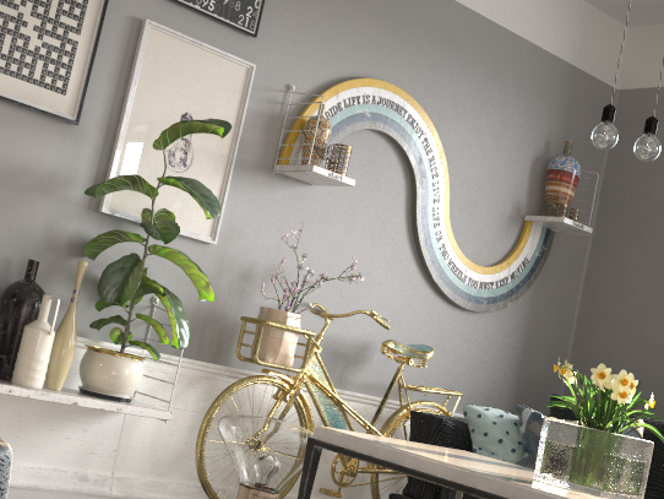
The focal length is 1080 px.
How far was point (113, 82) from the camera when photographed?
14.0ft

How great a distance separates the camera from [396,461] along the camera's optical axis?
3096mm

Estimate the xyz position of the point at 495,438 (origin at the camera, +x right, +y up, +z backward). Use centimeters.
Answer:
(69, -80, -467)

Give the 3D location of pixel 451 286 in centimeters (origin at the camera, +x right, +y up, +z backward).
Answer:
(60, -19, -558)

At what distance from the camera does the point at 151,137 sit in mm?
4360

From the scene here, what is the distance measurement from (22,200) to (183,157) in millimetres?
734

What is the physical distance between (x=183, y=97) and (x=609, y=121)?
1916mm

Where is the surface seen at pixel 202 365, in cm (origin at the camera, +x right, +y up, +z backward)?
(-55, -50, -460)

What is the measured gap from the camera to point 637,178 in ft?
20.5

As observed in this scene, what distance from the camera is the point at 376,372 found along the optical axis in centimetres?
531

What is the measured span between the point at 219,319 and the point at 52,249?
0.86m

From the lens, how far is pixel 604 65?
6.38 meters

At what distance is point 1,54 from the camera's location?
391 centimetres

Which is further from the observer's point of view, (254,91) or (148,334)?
(254,91)

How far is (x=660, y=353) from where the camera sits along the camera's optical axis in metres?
5.90

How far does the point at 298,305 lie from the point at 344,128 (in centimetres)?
89

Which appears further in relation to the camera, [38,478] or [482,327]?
[482,327]

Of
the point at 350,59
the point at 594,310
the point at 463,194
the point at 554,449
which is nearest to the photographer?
the point at 554,449

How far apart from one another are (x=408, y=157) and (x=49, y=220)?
1926mm

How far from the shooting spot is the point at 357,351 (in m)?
5.22

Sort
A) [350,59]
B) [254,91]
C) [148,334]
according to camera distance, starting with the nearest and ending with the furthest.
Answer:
1. [148,334]
2. [254,91]
3. [350,59]

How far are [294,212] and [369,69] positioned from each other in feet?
2.66
